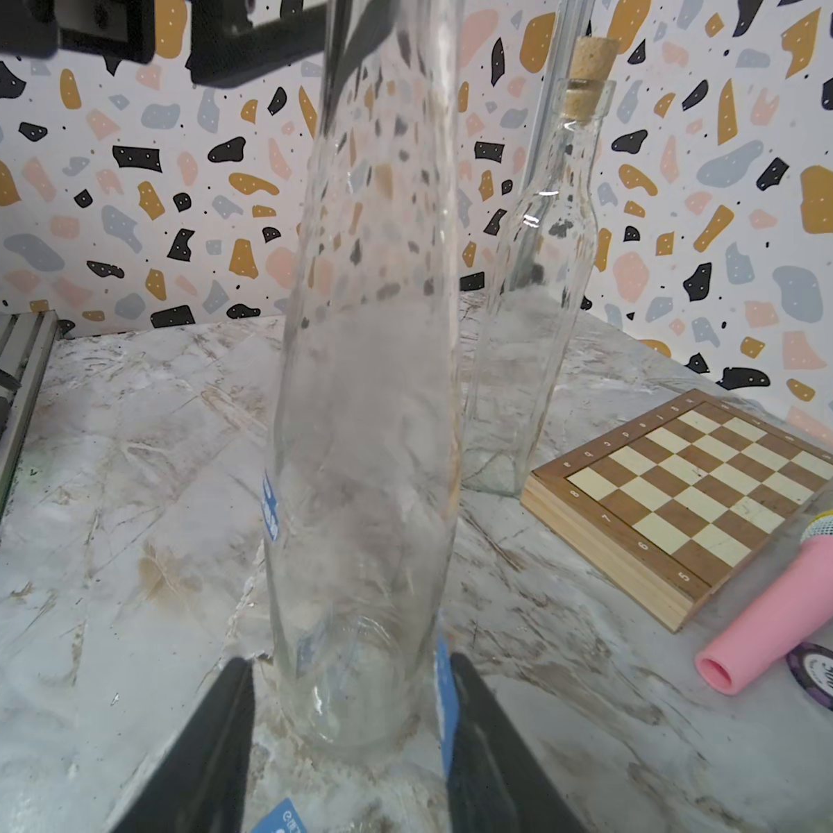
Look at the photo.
[request] need to line up on the bottle at column 549, row 232, how much each way
Give it in millimeters. A rough figure will do.
[reply] 116 mm to the right, 54 mm up
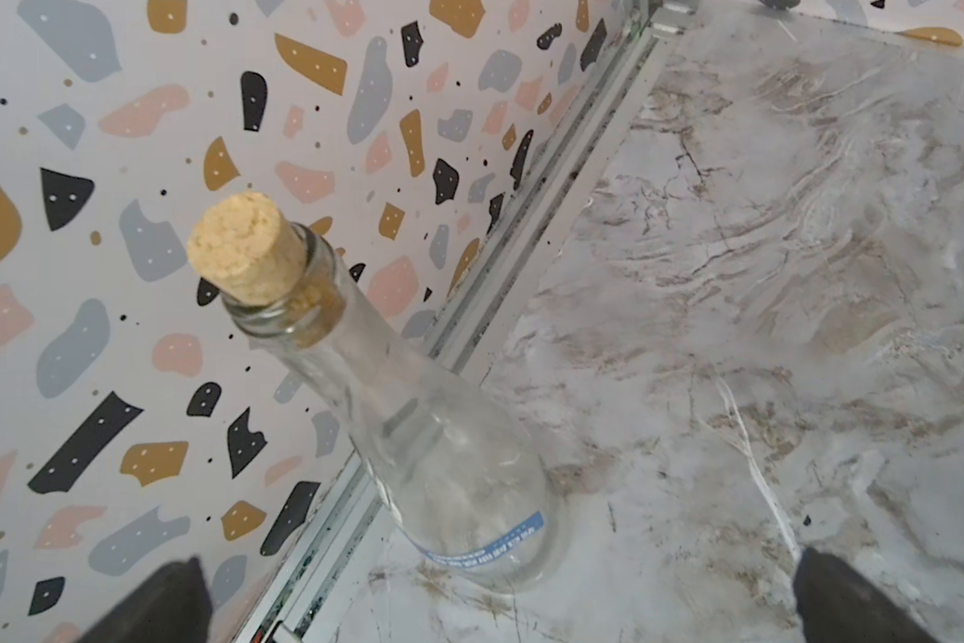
[request] need to line up on the cork at column 249, row 253, how much each way
Give it in millimeters. A rough figure will do.
[reply] 54 mm to the left, 25 mm up
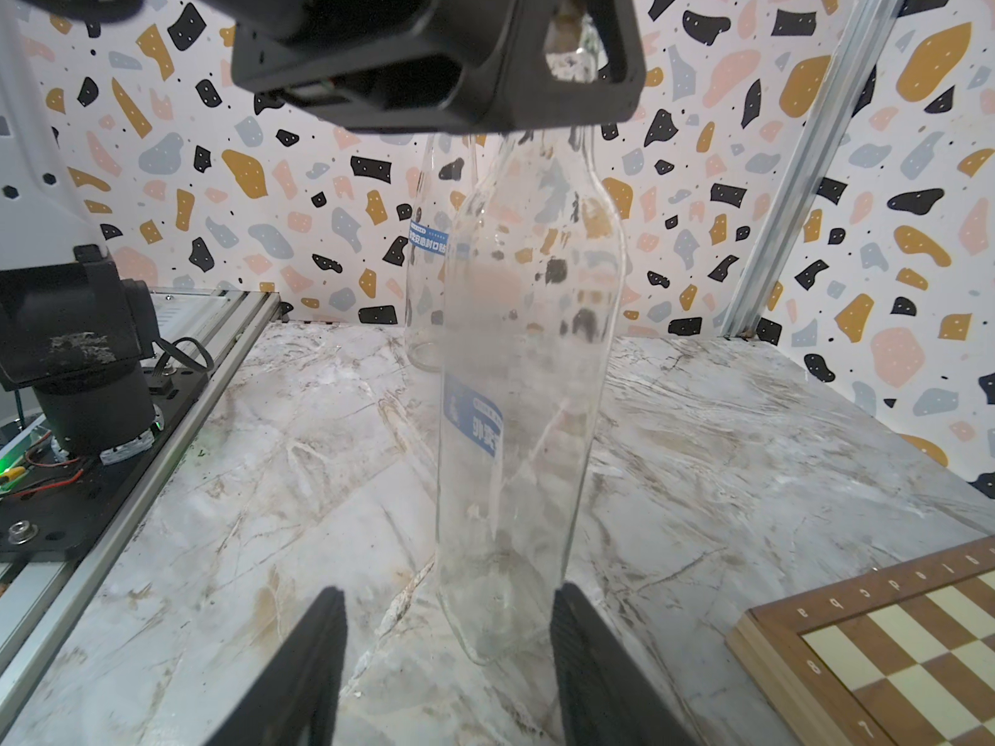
[request] need to line up on the chessboard at column 914, row 655, how much each way
Give it in millimeters. A rough figure will do.
[reply] 244 mm to the right, 139 mm down
